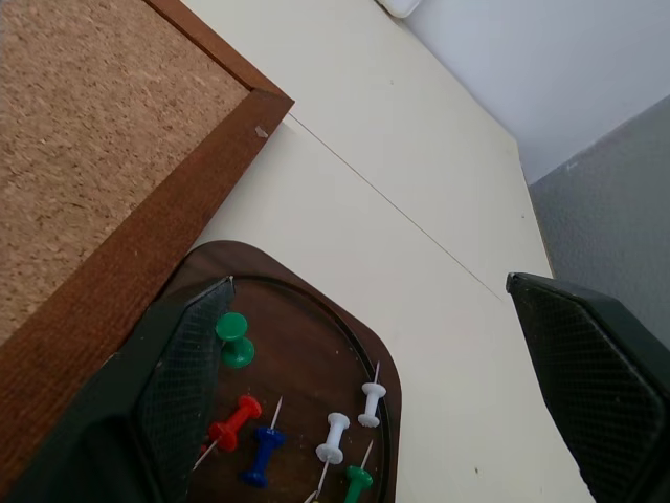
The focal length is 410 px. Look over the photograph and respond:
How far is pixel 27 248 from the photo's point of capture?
9.5 centimetres

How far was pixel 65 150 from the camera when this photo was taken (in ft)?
0.375

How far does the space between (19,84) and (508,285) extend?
0.472 feet

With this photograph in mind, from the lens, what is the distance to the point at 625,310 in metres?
0.072

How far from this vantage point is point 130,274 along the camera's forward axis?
0.105 meters

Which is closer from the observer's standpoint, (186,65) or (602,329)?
(602,329)

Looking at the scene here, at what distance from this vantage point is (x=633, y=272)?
0.480 meters

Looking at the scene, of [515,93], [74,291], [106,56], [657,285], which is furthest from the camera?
[515,93]

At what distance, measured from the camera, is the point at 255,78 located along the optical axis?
0.640 ft

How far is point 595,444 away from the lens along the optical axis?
0.069 meters

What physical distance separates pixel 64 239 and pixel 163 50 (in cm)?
10.0

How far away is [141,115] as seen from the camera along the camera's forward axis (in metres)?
0.139

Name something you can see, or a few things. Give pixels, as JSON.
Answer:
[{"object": "dark brown tray", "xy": [304, 346]}]

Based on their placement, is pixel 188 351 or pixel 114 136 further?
pixel 114 136

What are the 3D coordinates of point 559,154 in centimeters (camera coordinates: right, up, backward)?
(35.0, 14.7, -62.2)

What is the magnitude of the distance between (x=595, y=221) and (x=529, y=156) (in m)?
0.144

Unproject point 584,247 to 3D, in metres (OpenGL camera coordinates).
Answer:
(0.338, 0.005, -0.541)

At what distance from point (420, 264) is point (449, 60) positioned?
407 mm
